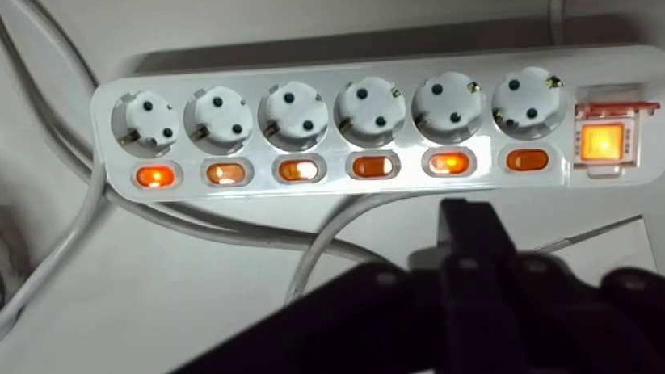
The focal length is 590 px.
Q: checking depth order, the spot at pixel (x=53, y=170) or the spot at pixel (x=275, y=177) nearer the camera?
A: spot at pixel (x=275, y=177)
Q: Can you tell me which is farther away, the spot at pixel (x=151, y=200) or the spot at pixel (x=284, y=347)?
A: spot at pixel (x=151, y=200)
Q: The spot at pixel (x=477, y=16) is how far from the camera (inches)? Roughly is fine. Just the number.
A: 13
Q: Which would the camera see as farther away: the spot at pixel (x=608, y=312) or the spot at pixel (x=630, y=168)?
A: spot at pixel (x=630, y=168)
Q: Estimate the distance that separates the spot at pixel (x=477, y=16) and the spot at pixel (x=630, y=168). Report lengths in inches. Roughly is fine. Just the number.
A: 5
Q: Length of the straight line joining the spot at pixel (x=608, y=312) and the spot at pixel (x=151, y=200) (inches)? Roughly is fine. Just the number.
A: 12
